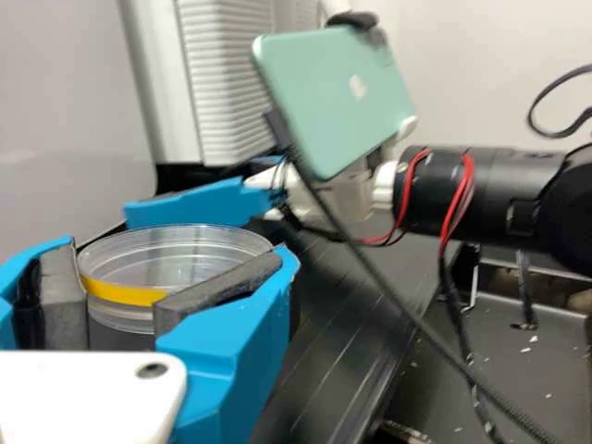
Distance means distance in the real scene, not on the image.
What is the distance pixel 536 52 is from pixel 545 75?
0.038m

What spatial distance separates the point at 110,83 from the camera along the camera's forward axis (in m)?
0.361

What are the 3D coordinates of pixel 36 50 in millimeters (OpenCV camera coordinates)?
(-184, -121, 300)

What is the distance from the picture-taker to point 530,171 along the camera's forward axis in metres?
0.193

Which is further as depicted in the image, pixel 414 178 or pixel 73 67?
pixel 73 67

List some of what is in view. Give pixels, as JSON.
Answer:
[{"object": "dark cable", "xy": [370, 268]}, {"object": "yellow band", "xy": [125, 292]}]

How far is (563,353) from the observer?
0.402m

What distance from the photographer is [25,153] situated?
30.3 centimetres

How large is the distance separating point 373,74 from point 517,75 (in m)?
0.556

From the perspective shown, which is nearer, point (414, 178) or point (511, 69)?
point (414, 178)

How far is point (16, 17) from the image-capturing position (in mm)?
283

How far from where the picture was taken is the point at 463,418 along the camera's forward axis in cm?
34.8

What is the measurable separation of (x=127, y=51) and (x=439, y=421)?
16.36 inches

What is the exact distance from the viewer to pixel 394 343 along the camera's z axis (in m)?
0.214

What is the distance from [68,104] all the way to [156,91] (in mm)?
85

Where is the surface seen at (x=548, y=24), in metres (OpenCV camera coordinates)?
(0.385, -0.293, 0.626)

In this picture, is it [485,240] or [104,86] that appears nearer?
[485,240]

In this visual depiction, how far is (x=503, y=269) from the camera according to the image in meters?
0.466
